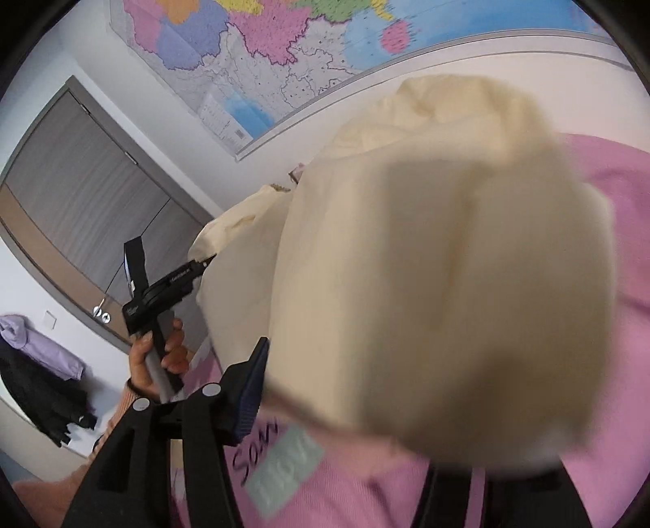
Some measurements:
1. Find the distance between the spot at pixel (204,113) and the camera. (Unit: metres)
I'd say 0.439 metres.
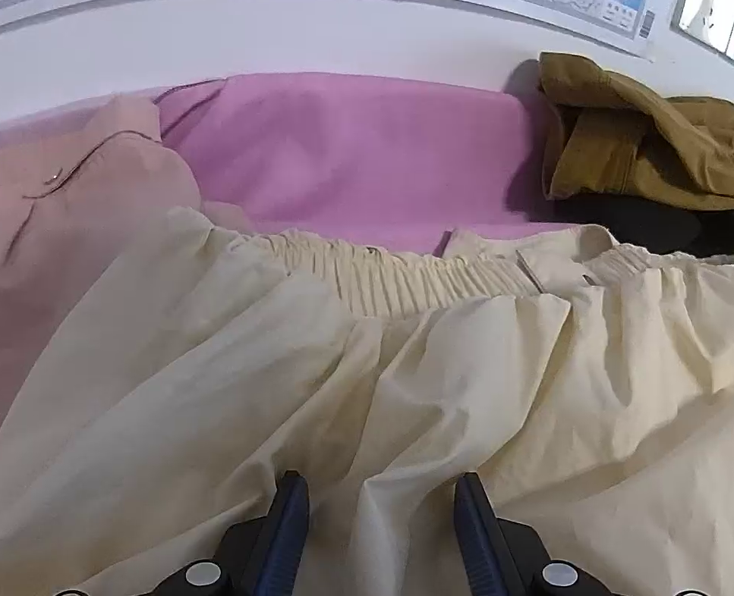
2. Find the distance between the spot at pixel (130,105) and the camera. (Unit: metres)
I'd say 0.242 metres.
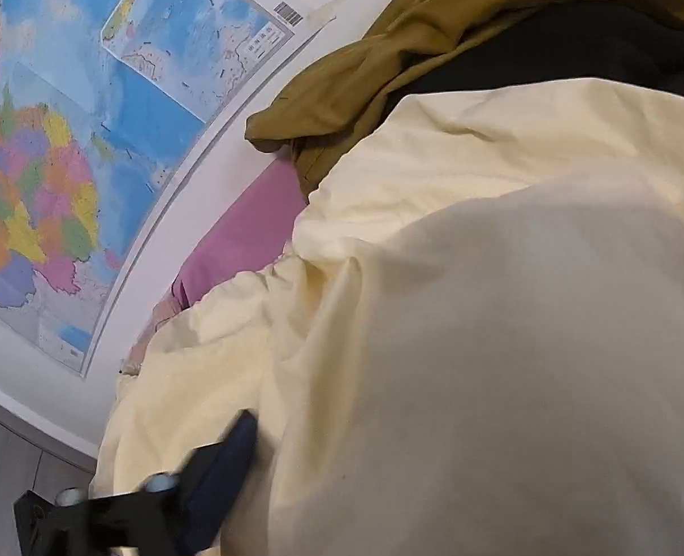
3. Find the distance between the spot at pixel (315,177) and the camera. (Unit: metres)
I'd say 0.255 metres.
